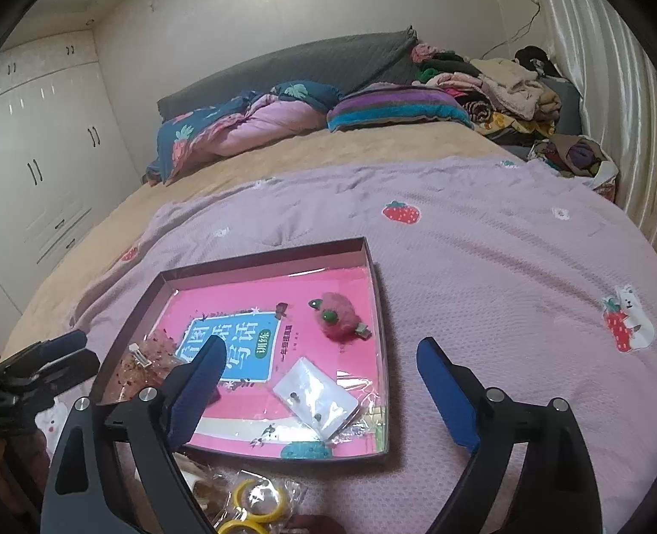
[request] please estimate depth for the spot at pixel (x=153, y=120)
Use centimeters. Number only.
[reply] 182.2
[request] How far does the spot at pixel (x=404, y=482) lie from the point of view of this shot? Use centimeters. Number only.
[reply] 12.5
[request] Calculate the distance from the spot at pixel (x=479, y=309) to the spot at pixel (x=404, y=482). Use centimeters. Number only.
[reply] 16.8
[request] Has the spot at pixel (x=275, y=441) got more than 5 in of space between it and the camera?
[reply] yes
